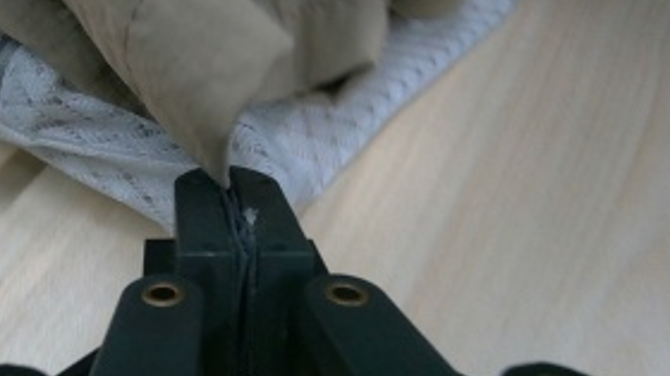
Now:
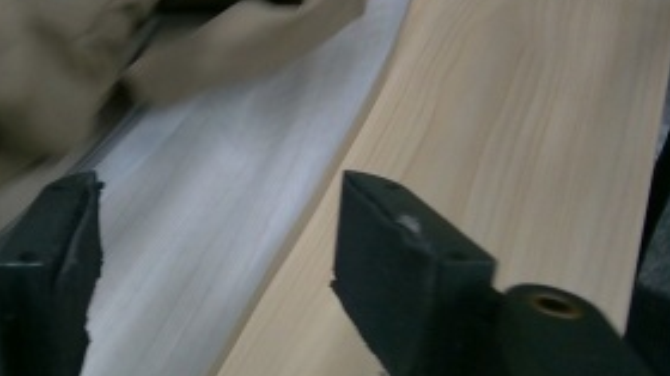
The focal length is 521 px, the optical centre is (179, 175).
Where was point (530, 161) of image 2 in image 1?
out of view
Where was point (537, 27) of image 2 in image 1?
out of view
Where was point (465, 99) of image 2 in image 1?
out of view
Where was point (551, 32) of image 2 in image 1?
out of view
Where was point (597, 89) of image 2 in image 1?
out of view
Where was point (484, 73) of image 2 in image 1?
out of view
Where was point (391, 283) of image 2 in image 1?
on the gripper
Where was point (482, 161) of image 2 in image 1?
out of view
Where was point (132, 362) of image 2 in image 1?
out of view
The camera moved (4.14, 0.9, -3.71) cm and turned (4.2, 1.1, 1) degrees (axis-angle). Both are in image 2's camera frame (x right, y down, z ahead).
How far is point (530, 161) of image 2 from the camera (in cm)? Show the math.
Same point in image 1: out of view, so can't triangulate
Depth by eye: about 18.4 cm
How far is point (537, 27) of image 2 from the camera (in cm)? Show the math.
Same point in image 1: out of view, so can't triangulate
Depth by eye: about 21.9 cm
